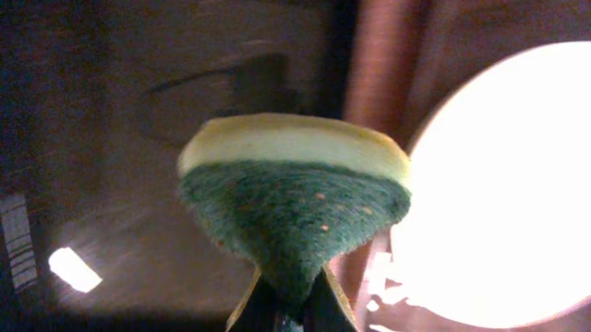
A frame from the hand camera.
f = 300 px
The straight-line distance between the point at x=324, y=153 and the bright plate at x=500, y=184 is 0.187 meters.
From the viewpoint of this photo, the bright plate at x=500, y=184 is 0.201 meters away.
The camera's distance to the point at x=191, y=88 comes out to 0.166 meters.
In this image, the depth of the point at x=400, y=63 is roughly 0.172 meters.
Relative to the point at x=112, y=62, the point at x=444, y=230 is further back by 0.049 meters.
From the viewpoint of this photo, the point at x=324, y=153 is 0.069 meters away.
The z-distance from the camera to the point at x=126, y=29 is 0.155 meters.
